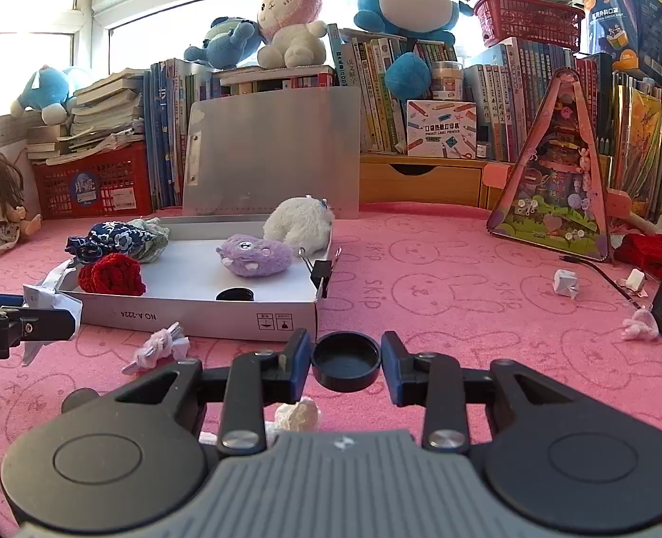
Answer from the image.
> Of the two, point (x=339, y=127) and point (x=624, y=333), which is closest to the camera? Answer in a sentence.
Of point (x=339, y=127) and point (x=624, y=333), nearest the camera position is point (x=624, y=333).
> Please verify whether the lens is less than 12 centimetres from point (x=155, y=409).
Yes
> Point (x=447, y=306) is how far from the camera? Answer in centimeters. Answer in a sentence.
Relative to the camera, point (x=447, y=306) sits at a depth of 30.0 centimetres.
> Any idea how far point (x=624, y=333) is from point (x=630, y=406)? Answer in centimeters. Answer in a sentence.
The distance from point (x=624, y=333) to point (x=630, y=406) is 8.9 centimetres.
